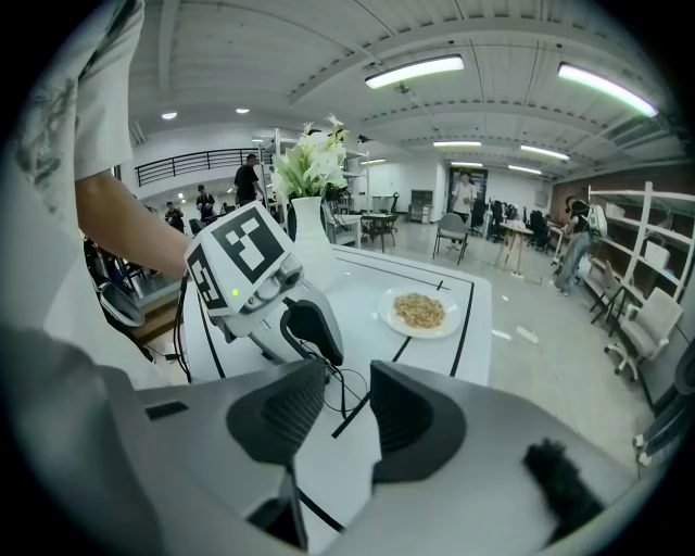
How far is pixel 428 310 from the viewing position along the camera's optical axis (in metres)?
0.268

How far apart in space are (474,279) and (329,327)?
1.371 feet

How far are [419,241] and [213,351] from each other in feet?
13.161

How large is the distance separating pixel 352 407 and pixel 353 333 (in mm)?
116

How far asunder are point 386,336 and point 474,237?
17.579 ft

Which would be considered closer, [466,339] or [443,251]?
[466,339]

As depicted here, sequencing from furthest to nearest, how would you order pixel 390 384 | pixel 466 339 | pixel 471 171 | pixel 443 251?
1. pixel 471 171
2. pixel 443 251
3. pixel 466 339
4. pixel 390 384

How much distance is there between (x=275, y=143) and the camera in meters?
1.639

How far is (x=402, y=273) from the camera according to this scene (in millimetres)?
444

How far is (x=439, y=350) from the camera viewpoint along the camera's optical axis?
0.215 metres

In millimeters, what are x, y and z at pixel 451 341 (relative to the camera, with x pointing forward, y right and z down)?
(225, 157, 100)

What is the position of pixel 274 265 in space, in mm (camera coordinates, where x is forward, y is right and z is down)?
(139, -70, -12)

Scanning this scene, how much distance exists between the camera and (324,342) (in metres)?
0.189

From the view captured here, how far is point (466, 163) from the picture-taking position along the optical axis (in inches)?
150.38

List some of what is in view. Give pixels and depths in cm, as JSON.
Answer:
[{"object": "rims", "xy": [345, 390], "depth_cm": 17.5}]

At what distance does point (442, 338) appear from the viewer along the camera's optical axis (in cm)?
23.3

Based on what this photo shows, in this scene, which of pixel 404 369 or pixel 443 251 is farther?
pixel 443 251

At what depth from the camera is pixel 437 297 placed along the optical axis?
1.023ft
